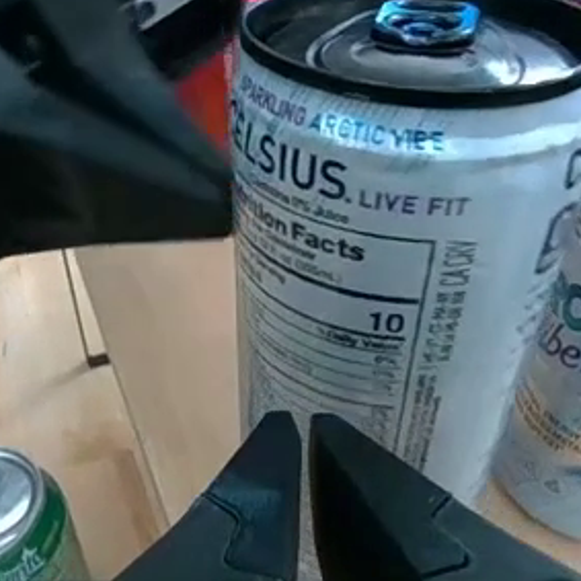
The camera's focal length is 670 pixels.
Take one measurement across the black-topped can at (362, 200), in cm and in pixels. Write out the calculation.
Actual size: about 5.0 cm
Opposite edges: (232, 156), (555, 265)
Size in pixels = sqrt((555 - 232)^2 + (265 - 156)^2) = 341 px
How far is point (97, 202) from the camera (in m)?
0.149
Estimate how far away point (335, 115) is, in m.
0.084
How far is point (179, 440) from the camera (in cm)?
24.3
